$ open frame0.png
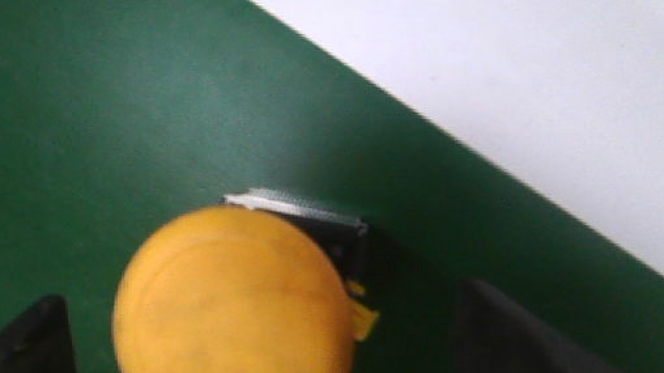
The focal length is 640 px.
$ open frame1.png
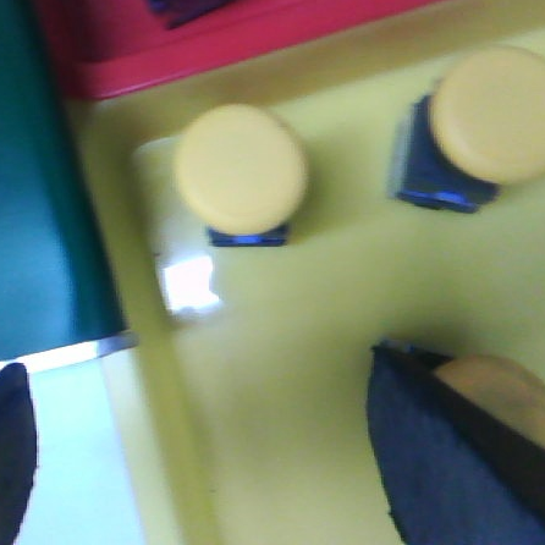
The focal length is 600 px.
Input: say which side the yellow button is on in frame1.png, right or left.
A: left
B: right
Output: B
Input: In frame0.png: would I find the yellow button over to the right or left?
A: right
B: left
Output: B
